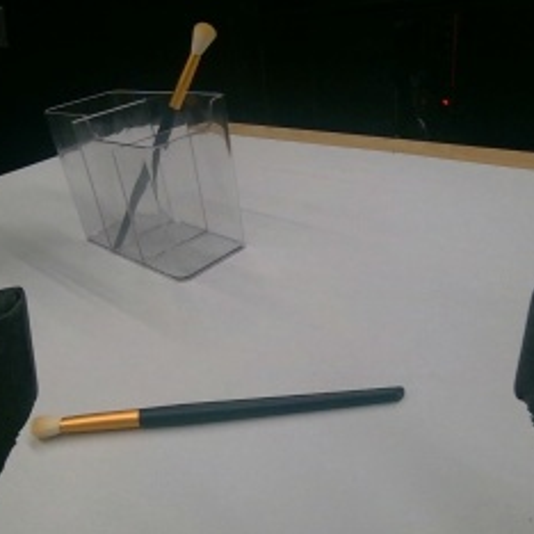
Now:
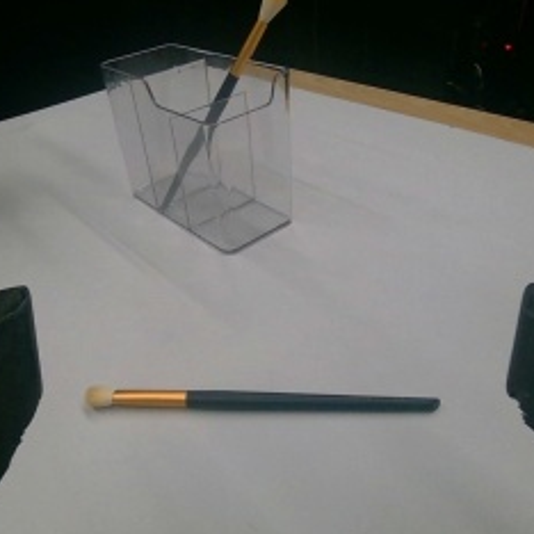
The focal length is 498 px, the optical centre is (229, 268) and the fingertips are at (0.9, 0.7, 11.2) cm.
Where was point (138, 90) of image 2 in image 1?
[82, 128]
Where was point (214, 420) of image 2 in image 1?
[170, 436]
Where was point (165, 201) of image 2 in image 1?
[117, 241]
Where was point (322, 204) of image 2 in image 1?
[275, 229]
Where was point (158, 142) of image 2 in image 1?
[106, 179]
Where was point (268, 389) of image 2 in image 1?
[226, 399]
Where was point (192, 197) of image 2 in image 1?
[145, 235]
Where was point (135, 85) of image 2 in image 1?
[80, 124]
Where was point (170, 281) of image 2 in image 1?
[123, 312]
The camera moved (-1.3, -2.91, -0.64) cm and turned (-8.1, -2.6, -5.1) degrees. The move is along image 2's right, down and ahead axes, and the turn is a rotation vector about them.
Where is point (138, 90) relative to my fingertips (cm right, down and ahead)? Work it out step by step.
Same point in image 1: (82, 128)
Lens distortion: small
With the camera's turn undone = (82, 128) rotated by (8.1, 2.6, 5.1) degrees = (116, 38)
Shift in y = 38 - 90 = -52 px
Pixels from centre = 38 - 268 = -230 px
Depth = (focal length * move down - pixels from centre * move ahead) / shift = (498 * (-2.91) - (-230) * (-0.64)) / (-52) = (-1449.18 - 147.2) / (-52) = -1596.38 / (-52) = 30.7 cm
Right of the camera = (x - centre x) * depth / focal length = (138 - 229) * 30.7 / 498 = -5.6 cm
Down from the camera = (y - centre y) * depth / focal length = (90 - 268) * 30.7 / 498 = -11.0 cm
Offset = (right, down, depth) - fingertips = (-5.6, -11.0, 30.7) - (0.9, 0.7, 11.2) = (-6.5, -11.7, 19.5) cm
Between the fingers? no
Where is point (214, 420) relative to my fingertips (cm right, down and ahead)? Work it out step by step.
Same point in image 1: (170, 436)
Lens distortion: small
With the camera's turn undone = (170, 436) rotated by (8.1, 2.6, 5.1) degrees = (183, 356)
Shift in y = 356 - 420 = -64 px
Pixels from centre = 356 - 268 = 88 px
Depth = (focal length * move down - pixels from centre * move ahead) / shift = (498 * (-2.91) - 88 * (-0.64)) / (-64) = (-1449.18 - (-56.32)) / (-64) = -1392.86 / (-64) = 21.8 cm
Right of the camera = (x - centre x) * depth / focal length = (214 - 229) * 21.8 / 498 = -0.7 cm
Down from the camera = (y - centre y) * depth / focal length = (420 - 268) * 21.8 / 498 = 6.7 cm
Offset = (right, down, depth) - fingertips = (-0.7, 6.7, 21.8) - (0.9, 0.7, 11.2) = (-1.6, 6.0, 10.6) cm
Between the fingers? no
